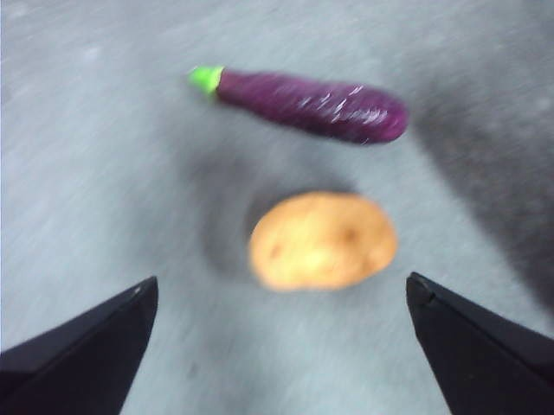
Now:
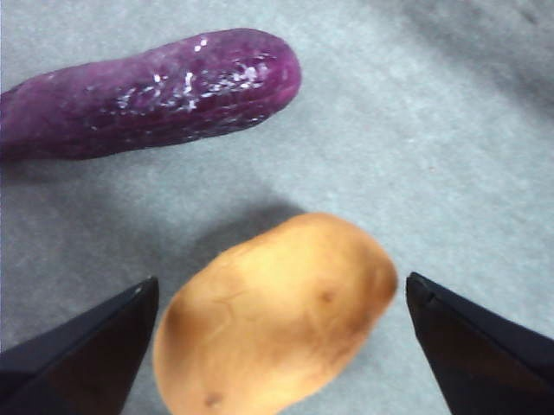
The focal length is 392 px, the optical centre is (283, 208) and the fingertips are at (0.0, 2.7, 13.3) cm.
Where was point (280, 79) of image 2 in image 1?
[391, 123]
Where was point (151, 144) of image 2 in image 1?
[303, 131]
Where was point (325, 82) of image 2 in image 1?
[421, 140]
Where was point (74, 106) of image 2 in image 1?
[278, 95]
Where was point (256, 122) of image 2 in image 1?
[366, 143]
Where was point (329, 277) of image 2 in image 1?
[357, 225]
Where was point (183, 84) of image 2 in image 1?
[337, 105]
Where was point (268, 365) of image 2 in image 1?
[310, 246]
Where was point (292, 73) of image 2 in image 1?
[400, 124]
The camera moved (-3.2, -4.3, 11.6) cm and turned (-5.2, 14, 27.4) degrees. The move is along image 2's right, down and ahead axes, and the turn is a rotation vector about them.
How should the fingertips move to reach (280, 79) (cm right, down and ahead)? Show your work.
Same point in image 1: (391, 123)
Lens distortion: small
Without the rotation = (391, 123) rotated by (5.2, -14, -27.4) degrees = (238, 70)
Shift in x = 238 - 280 = -42 px
Pixels from centre = 238 - 283 = -45 px
Depth = (focal length * move right - pixels from centre * move ahead) / shift = (392 * (-3.2) - (-45) * 11.6) / (-42) = (-1254.4 - (-522)) / (-42) = -732.4 / (-42) = 17.4 cm
Right of the camera = (x - centre x) * depth / focal length = (280 - 283) * 17.4 / 392 = -0.1 cm
Down from the camera = (y - centre y) * depth / focal length = (79 - 208) * 17.4 / 392 = -5.7 cm
Offset = (right, down, depth) - fingertips = (-0.1, -5.7, 17.4) - (0.0, 2.7, 13.3) = (-0.1, -8.4, 4.1) cm
Is that point where the fingertips would close? no
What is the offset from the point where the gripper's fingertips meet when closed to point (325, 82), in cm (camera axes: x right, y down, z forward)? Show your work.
Same point in image 1: (421, 140)
Lens distortion: small
Without the rotation = (421, 140) rotated by (5.2, -14, -27.4) degrees = (272, 74)
Shift in x = 272 - 325 = -53 px
Pixels from centre = 272 - 283 = -11 px
Depth = (focal length * move right - pixels from centre * move ahead) / shift = (392 * (-3.2) - (-11) * 11.6) / (-53) = (-1254.4 - (-127.6)) / (-53) = -1126.8 / (-53) = 21.3 cm
Right of the camera = (x - centre x) * depth / focal length = (325 - 283) * 21.3 / 392 = 2.3 cm
Down from the camera = (y - centre y) * depth / focal length = (82 - 208) * 21.3 / 392 = -6.8 cm
Offset = (right, down, depth) - fingertips = (2.3, -6.8, 21.3) - (0.0, 2.7, 13.3) = (2.3, -9.5, 8.0) cm
Is that point where the fingertips would close? no
